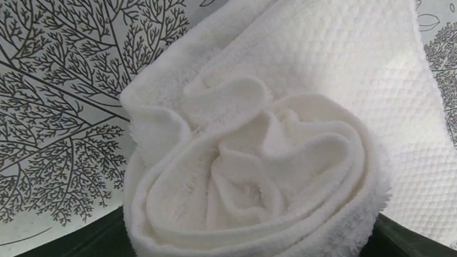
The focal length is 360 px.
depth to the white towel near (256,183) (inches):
4
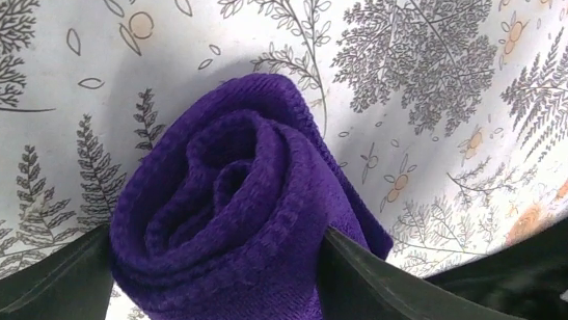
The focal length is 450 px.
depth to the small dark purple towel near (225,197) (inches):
5
